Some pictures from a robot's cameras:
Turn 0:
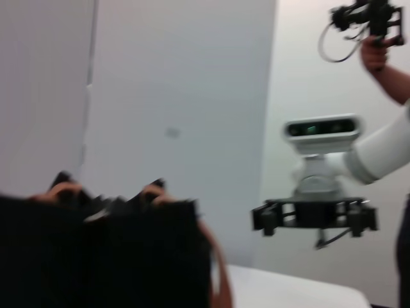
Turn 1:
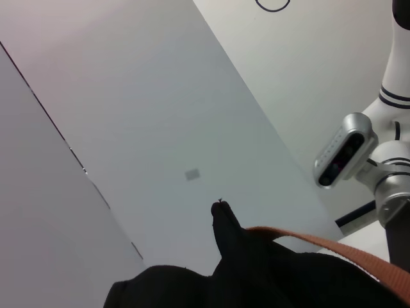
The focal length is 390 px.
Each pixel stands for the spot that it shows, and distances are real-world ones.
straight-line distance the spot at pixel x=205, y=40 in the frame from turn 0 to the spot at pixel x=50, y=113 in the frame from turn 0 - 372mm
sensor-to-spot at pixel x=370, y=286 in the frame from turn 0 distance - 1744mm
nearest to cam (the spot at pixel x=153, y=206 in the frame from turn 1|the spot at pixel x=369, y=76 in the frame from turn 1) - the spot at pixel x=153, y=206 in the frame from turn 1
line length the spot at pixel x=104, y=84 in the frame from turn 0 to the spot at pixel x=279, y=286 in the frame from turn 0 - 570mm
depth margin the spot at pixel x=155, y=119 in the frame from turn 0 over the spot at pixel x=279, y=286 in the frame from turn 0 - 146mm
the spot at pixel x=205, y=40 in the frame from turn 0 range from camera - 882mm
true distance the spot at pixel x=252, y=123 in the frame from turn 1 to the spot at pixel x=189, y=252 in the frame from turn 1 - 321mm
